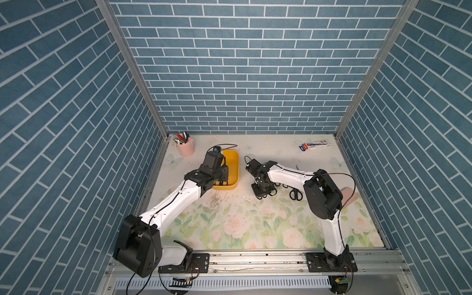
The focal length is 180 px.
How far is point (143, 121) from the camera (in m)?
1.010
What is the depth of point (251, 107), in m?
1.100
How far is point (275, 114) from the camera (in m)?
1.150
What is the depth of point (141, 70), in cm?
92.4
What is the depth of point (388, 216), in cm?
84.5
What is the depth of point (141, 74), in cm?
93.8
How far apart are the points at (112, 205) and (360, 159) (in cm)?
127.4
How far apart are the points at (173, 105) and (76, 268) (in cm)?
83.3
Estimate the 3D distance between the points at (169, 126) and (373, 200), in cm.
128.6
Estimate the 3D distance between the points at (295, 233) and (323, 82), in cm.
79.1
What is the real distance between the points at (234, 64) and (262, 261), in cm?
92.3
